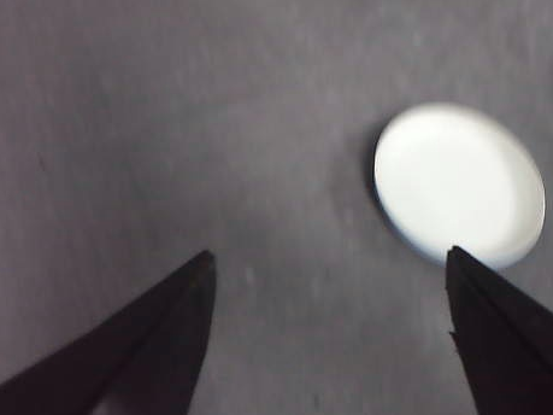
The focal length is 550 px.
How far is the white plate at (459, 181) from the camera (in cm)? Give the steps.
True size ≈ 20.2 cm
Edges: (375, 176), (544, 193)
Size in pixels = √((544 − 375)² + (193 − 176)²) = 170 px
Depth = focal length × true size ÷ size in pixels = 550 × 20.2 ÷ 170 = 65.4 cm
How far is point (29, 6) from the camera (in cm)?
71.3
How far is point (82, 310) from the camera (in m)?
0.521
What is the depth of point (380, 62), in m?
0.754
